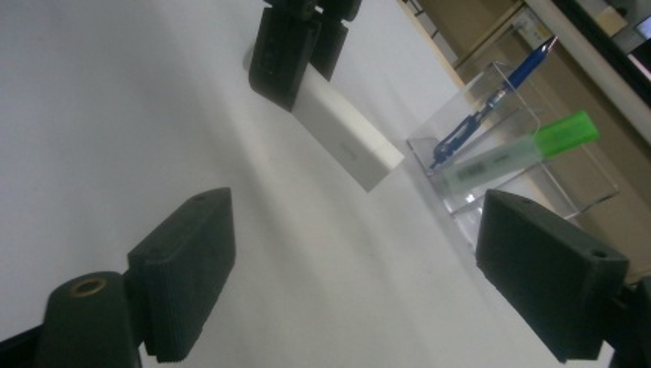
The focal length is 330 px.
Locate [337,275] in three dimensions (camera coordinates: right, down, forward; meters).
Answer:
(0.007, 0.055, 0.200)

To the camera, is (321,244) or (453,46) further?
(453,46)

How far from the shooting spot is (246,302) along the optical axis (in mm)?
163

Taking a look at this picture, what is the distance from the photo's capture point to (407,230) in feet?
0.837

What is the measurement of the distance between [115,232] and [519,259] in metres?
0.157

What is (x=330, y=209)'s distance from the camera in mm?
226

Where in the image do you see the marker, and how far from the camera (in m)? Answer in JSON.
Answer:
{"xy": [493, 163], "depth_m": 0.263}

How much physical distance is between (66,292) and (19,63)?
0.562 feet

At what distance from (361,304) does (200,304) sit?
141 millimetres

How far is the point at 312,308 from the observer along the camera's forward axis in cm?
18.0

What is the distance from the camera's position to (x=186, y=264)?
0.069 m

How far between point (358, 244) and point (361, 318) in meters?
0.047

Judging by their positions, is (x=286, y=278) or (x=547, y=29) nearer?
(x=286, y=278)

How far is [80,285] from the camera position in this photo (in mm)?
60

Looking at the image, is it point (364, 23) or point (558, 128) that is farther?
point (364, 23)

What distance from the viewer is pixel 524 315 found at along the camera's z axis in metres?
0.081

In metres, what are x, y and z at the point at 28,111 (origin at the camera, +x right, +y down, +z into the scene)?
(-0.140, -0.035, 0.157)

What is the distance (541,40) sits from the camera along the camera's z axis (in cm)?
147.7
